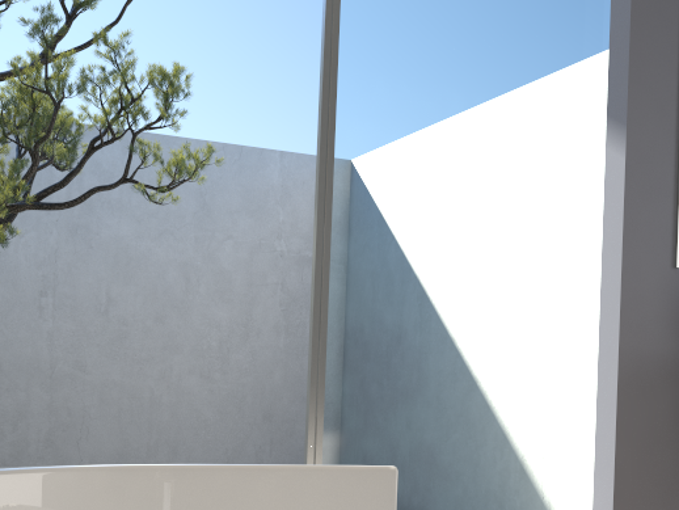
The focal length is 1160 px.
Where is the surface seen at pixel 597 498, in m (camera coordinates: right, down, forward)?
(0.75, 0.71, 3.29)

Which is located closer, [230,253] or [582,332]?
[582,332]

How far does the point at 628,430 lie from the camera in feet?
10.7

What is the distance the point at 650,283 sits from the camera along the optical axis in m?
3.34

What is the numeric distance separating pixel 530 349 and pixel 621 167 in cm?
59

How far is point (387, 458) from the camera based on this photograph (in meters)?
3.09

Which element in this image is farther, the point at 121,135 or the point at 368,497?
the point at 121,135

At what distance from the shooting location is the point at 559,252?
132 inches

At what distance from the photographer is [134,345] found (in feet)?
28.8

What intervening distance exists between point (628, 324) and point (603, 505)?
1.73 ft

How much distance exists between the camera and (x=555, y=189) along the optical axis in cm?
338

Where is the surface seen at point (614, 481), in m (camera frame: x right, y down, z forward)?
(0.78, 0.64, 3.23)

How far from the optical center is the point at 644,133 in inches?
133

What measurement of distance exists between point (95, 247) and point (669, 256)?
237 inches

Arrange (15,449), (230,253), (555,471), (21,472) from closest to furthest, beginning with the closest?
(21,472), (555,471), (15,449), (230,253)

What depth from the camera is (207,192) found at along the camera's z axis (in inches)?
359

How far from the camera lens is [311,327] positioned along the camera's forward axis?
9.97ft

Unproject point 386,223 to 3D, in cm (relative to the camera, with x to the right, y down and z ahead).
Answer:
(13, -8, 316)

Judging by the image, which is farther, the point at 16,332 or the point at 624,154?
the point at 16,332

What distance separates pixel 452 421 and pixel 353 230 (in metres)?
0.60

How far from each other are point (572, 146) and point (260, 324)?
19.6 feet

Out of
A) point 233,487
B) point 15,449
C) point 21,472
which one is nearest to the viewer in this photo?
point 21,472

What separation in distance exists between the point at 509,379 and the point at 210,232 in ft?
19.8
